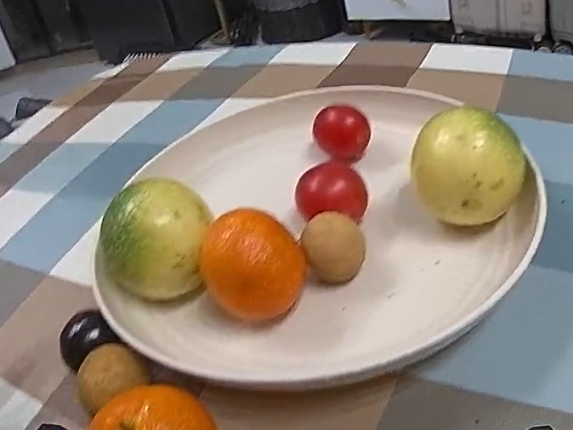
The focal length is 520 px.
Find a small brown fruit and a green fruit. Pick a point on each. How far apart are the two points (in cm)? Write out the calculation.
Small brown fruit: pixel (335, 245), depth ≈ 21.0 cm
Green fruit: pixel (154, 239), depth ≈ 20.7 cm
Difference in the image plane ≈ 7.4 cm
Depth difference = 21.0 − 20.7 = 0.3 cm
Straight-line distance = √(difference in the image plane² + depth difference²) = √(7.4² + 0.3²) = 7.4 cm
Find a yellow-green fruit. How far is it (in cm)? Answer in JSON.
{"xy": [468, 164], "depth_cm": 19.9}
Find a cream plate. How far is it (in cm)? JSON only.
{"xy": [435, 311], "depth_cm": 20.3}
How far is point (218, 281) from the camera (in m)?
0.200
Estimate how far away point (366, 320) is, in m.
0.208
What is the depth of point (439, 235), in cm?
23.3
